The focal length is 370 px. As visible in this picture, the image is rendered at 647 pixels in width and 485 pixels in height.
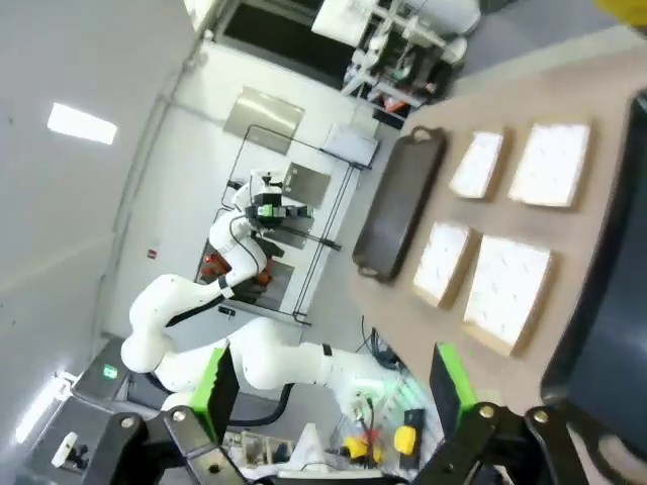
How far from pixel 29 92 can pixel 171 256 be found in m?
2.776

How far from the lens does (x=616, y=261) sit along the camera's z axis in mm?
303

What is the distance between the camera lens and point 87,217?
282.5 cm

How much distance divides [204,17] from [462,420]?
4.431m

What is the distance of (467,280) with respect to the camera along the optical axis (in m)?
0.563

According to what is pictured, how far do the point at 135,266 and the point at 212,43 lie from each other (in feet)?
9.170

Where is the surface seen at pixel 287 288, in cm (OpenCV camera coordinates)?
(-43.9, 44.8, 439.4)

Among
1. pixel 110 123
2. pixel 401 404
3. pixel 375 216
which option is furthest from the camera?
pixel 110 123

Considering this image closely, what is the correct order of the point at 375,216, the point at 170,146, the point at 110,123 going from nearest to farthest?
the point at 375,216
the point at 110,123
the point at 170,146

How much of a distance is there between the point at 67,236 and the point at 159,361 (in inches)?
96.17

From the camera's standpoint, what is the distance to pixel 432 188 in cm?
77.6

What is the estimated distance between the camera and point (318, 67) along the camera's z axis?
13.184 feet

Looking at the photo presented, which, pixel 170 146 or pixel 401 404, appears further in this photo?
pixel 170 146

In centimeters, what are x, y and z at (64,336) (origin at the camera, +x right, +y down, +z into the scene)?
(-258.6, 85.3, 293.6)

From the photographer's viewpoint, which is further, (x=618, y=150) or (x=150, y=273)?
(x=150, y=273)

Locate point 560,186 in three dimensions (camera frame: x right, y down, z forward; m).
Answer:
(0.321, -0.088, 0.421)

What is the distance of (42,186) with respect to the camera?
1.963 meters

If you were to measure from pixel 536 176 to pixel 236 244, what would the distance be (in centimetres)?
69.4

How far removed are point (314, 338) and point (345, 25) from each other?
10.363 ft

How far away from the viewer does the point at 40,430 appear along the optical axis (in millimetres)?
2382

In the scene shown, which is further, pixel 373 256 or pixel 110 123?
pixel 110 123

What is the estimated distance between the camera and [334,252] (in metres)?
4.354

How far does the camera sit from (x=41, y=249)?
2.189 meters
